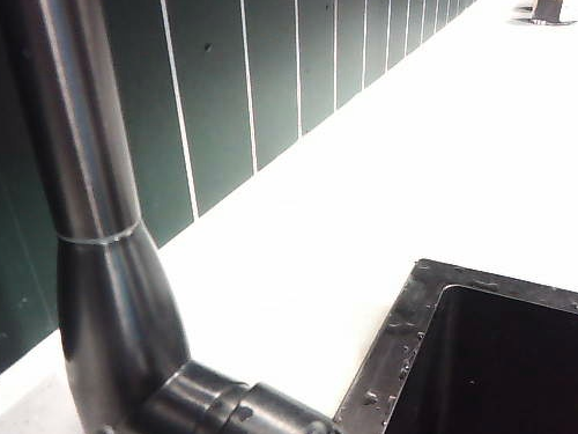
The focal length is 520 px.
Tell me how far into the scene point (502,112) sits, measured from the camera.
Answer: approximately 669 millimeters
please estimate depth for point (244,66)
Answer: approximately 358 millimeters
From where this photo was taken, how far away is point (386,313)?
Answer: approximately 341 millimeters
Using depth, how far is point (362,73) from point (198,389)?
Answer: approximately 465 millimeters
